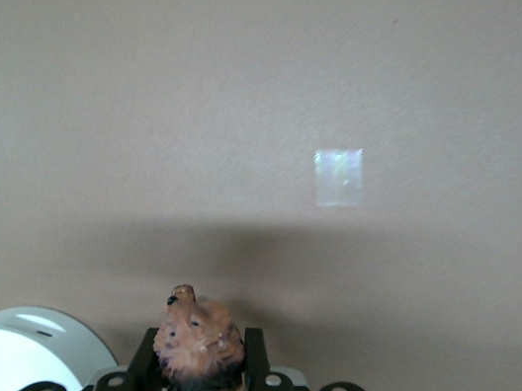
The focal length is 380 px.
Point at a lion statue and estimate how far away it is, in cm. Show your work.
Position in the image: (197, 341)
Edge pixels: (159, 364), (244, 359)
Apparent size = √((244 - 159)² + (364 - 359)²) = 85 px
Real size ≈ 3.0 cm
Depth = focal length · real size / apparent size = 380 · 3.0 / 85 = 13.4 cm
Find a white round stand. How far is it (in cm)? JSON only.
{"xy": [8, 353], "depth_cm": 19.0}
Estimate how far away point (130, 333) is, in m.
0.221
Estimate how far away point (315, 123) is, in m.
0.206
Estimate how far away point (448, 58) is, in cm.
19.8
